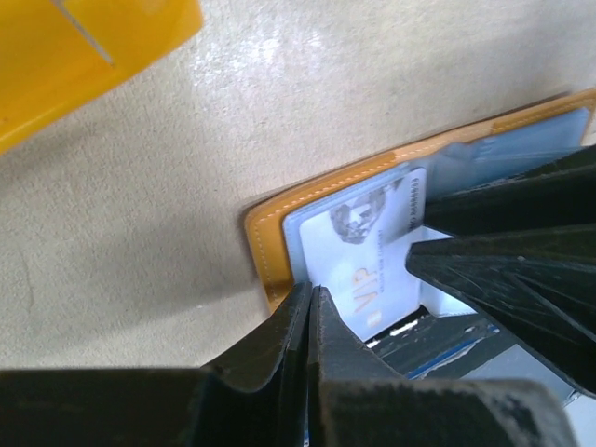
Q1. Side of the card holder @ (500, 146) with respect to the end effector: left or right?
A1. right

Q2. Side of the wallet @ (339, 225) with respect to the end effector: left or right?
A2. right

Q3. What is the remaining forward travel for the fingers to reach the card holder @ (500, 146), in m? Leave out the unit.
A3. 0.05

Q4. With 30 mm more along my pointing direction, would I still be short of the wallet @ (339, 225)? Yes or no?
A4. no

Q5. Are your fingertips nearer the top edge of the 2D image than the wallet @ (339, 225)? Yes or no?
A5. no

